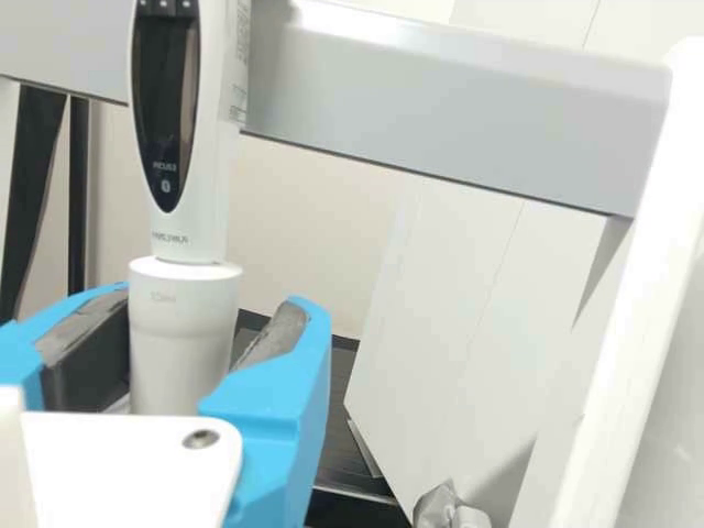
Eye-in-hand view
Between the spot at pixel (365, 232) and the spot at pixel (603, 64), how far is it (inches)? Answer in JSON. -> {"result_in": 32.2}
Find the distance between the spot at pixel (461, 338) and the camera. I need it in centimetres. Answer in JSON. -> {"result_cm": 35.8}
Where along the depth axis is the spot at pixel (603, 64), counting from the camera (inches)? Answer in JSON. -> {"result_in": 6.2}
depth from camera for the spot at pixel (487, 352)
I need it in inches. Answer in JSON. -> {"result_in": 13.0}
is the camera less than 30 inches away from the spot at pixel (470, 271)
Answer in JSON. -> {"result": true}
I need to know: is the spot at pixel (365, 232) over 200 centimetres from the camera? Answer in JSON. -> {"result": false}
